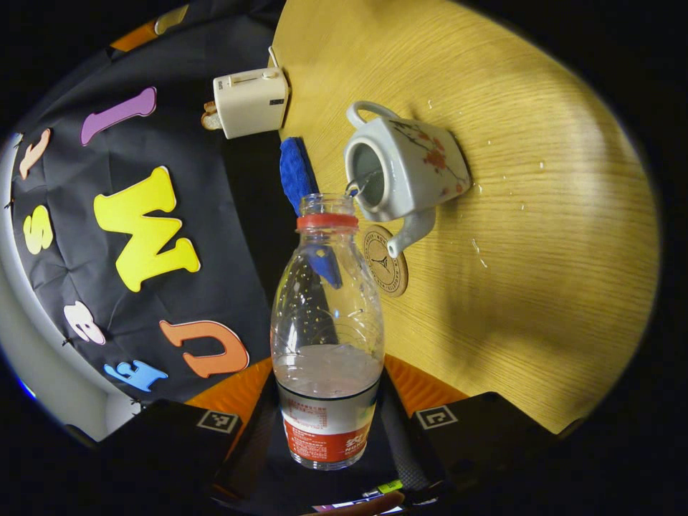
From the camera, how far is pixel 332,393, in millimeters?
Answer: Estimated at 88mm.
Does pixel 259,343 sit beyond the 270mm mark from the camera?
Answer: yes
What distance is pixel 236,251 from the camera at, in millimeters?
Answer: About 547mm from the camera.
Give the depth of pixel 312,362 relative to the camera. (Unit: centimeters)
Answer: It's roughly 9.1cm from the lens.
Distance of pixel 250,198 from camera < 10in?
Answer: no
